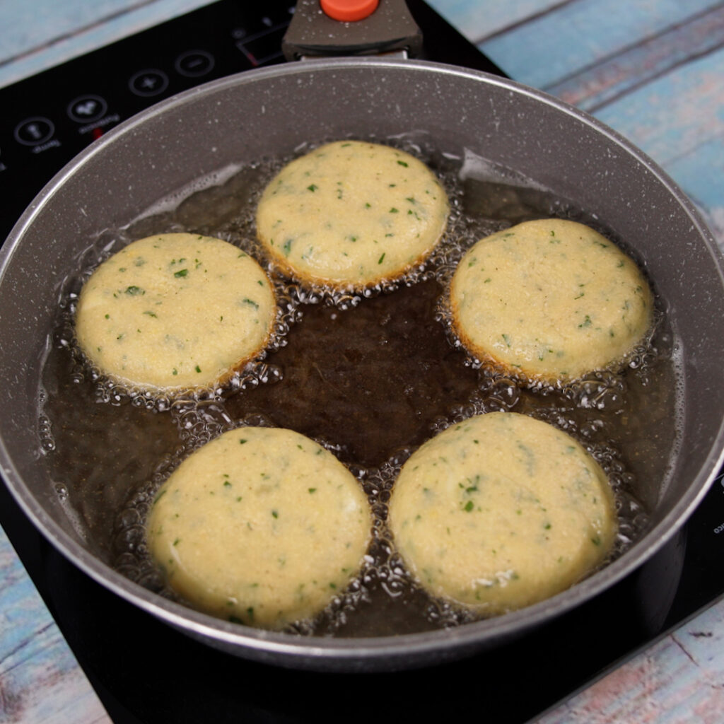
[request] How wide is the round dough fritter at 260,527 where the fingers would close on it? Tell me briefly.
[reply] Just about 77 mm.
